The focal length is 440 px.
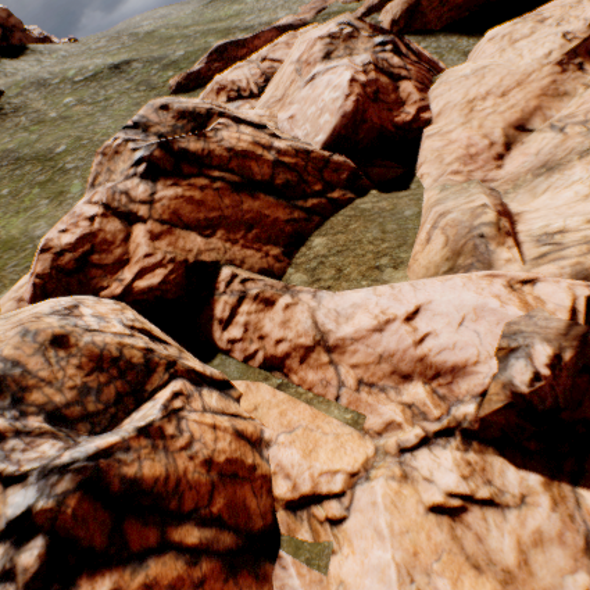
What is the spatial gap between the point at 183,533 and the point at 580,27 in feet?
101

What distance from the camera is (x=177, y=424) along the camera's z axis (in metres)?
12.1

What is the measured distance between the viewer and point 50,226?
90.5ft

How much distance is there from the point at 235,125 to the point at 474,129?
12.4 m

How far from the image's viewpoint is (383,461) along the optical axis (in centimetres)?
1304

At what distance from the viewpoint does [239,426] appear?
13.7 meters

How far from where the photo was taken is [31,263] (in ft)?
82.4

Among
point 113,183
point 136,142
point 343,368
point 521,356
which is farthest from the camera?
point 136,142

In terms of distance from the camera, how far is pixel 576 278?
13.9 meters

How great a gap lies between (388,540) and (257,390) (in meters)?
6.37

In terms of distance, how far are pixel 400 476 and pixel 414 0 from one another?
4145cm

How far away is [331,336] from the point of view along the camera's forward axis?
52.6ft

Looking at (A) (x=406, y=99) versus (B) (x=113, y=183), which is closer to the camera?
(B) (x=113, y=183)

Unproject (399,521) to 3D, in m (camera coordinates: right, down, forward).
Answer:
(2.50, 5.50, 11.70)

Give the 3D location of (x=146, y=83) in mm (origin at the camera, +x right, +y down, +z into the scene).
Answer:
(-16762, -23808, 46954)

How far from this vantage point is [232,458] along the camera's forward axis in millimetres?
12768

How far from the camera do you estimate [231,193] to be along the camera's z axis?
20.7 meters

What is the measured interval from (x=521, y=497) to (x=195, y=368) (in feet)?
31.6

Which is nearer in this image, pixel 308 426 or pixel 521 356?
pixel 521 356

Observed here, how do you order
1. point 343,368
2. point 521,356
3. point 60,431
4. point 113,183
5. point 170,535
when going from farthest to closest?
1. point 113,183
2. point 343,368
3. point 521,356
4. point 60,431
5. point 170,535

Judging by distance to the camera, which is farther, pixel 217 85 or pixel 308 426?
pixel 217 85

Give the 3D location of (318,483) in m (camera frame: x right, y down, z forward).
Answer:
(0.60, 5.22, 13.05)

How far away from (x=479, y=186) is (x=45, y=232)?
2517cm
